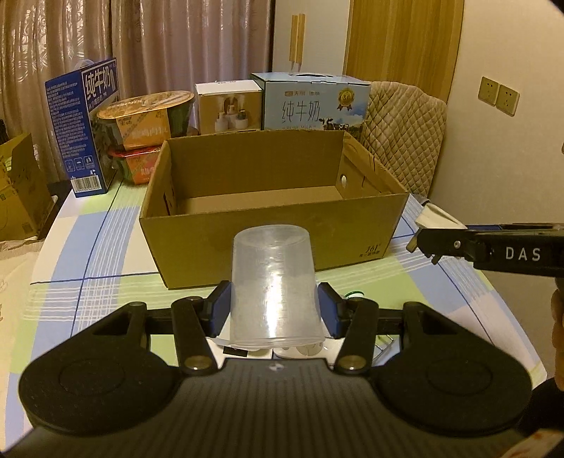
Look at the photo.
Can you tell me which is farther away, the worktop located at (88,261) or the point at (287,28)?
the point at (287,28)
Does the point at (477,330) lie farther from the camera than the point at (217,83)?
no
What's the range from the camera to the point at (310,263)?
approximately 14.7 cm
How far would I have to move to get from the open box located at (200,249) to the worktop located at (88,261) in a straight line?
approximately 23.4 cm
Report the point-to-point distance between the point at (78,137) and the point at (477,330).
approximately 78.5 cm
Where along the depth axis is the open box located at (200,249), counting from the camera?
approximately 29.8 cm
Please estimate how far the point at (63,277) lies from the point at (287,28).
approximately 125.6 cm
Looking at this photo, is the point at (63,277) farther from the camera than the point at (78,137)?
no
